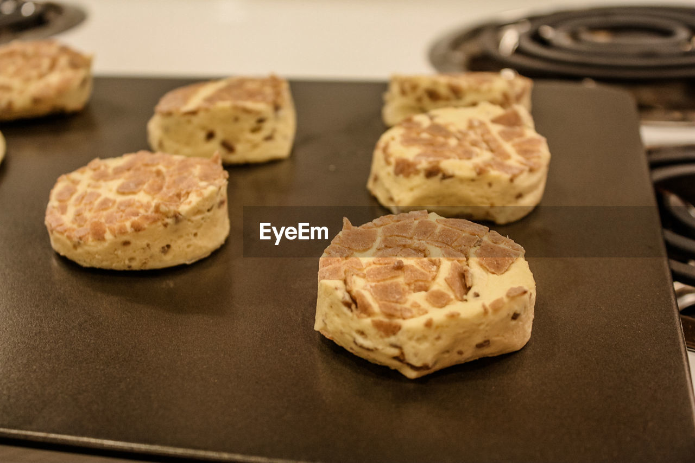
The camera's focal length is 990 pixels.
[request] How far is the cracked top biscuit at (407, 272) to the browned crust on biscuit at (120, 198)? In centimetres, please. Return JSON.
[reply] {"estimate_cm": 10.5}
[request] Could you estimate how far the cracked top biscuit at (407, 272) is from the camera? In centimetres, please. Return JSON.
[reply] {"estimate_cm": 29.2}
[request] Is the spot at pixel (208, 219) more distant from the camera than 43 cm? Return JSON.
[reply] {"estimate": false}
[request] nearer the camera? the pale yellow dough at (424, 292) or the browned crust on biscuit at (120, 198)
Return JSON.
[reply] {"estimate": "pale yellow dough"}
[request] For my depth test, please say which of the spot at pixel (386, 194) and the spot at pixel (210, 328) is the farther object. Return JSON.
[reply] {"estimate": "spot at pixel (386, 194)"}
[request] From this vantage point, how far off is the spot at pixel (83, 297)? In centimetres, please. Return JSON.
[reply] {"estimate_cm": 31.8}
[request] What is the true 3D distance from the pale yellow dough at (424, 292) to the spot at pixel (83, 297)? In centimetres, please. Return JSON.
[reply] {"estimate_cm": 11.1}
